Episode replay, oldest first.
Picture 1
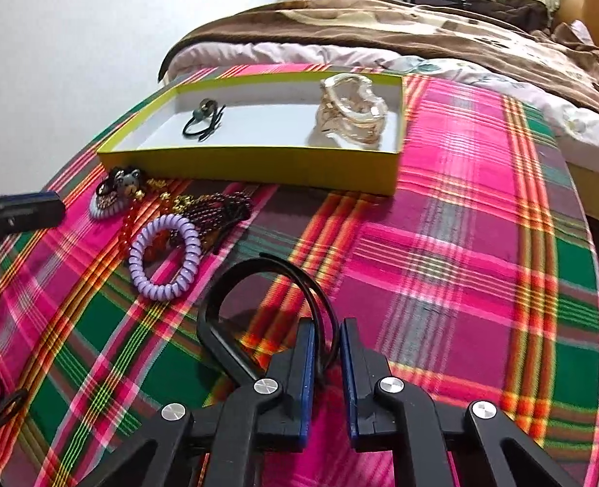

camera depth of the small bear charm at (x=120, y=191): 8.3 inches
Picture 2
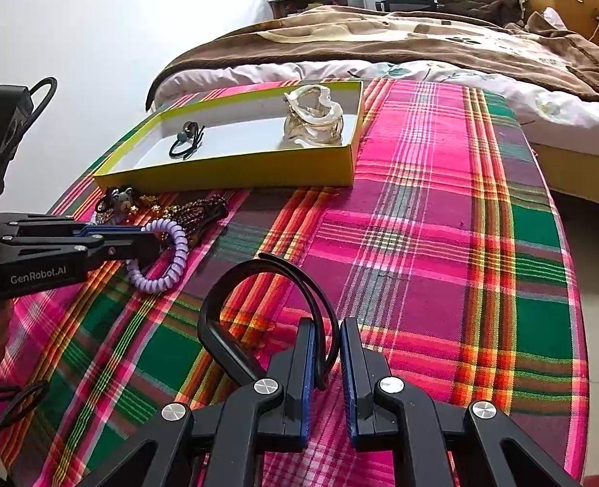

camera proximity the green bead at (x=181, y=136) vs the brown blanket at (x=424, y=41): the green bead
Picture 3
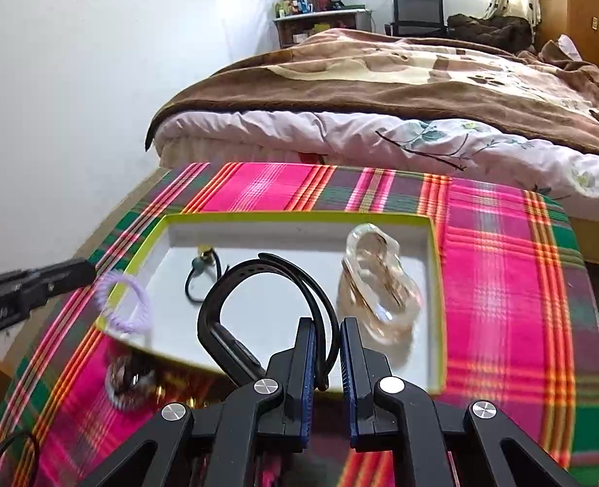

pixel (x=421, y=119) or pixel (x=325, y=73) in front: pixel (x=421, y=119)
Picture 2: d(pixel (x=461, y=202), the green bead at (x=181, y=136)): 12.3 inches
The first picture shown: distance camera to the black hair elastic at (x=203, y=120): 11.9 inches
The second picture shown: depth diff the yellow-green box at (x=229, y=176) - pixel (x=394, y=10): -65.5 inches
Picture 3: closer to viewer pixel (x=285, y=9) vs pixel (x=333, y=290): pixel (x=333, y=290)
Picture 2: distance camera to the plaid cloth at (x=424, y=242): 6.7 inches
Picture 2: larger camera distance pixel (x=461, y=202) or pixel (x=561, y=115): pixel (x=561, y=115)
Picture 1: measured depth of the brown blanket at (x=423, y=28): 30.3 inches
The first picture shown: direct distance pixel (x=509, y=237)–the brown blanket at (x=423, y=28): 39.4 inches
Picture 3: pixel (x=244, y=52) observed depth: 74.4 inches
